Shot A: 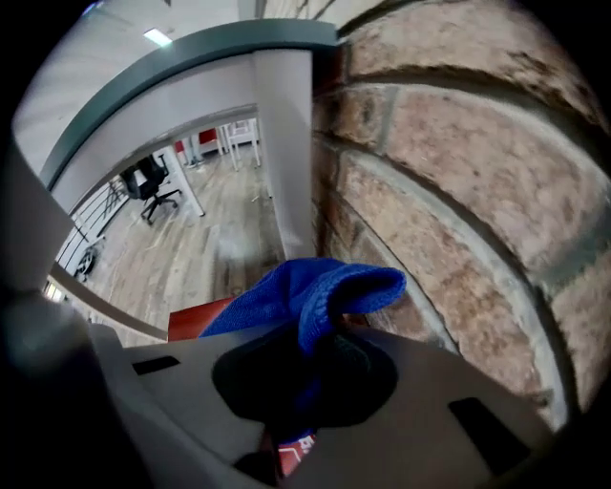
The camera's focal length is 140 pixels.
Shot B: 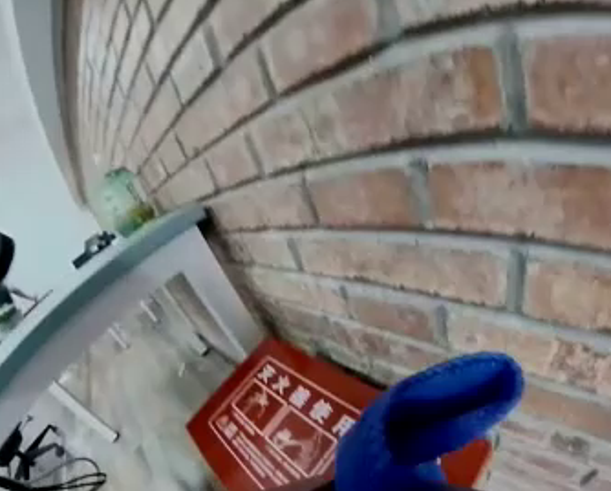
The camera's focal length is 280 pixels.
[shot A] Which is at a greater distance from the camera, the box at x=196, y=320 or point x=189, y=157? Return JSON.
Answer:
{"value": "point x=189, y=157"}
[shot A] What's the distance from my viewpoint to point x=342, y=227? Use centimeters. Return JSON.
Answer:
{"value_cm": 18.0}
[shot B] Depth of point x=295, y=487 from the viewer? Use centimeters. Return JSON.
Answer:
{"value_cm": 7.0}
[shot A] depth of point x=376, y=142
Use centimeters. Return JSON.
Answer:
{"value_cm": 8.7}
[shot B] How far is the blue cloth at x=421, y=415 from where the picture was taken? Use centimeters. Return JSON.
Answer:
{"value_cm": 7.4}
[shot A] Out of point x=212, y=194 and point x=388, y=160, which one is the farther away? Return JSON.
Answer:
{"value": "point x=212, y=194"}
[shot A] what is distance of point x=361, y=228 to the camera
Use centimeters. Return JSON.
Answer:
{"value_cm": 14.2}
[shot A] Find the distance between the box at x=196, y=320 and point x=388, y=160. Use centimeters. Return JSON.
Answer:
{"value_cm": 22.1}
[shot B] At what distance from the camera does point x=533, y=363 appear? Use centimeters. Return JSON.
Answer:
{"value_cm": 16.2}
